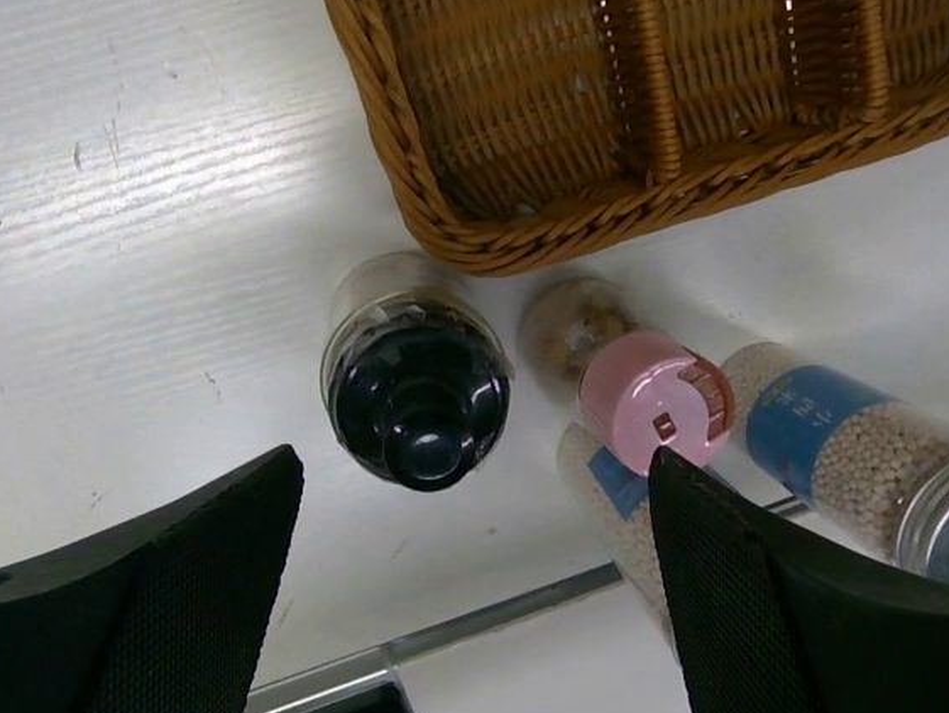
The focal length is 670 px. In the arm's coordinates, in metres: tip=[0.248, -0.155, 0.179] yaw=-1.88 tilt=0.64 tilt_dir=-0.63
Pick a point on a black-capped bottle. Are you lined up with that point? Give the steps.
Black-capped bottle: at (416, 390)
Going straight down, the gripper lands at: (443, 399)
Error right in the picture: about -0.007 m
Error up in the picture: about 0.002 m
Picture right, in the arm's axes = (cos(yaw), sin(yaw)) = (cos(-1.88), sin(-1.88)) = (-0.304, -0.953)
Picture up, in the arm's axes = (-sin(yaw), cos(yaw)) = (0.953, -0.304)
Move = error right * picture right + error up * picture up = -0.007 * (-0.304, -0.953) + 0.002 * (0.953, -0.304) = (0.004, 0.006) m
Target = tip + move = (0.248, -0.155) + (0.004, 0.006) = (0.252, -0.149) m
Distance to move = sqrt(0.004^2 + 0.006^2) = 0.007 m
Lined up (within 0.02 m)? 0.007 < 0.02, so yes
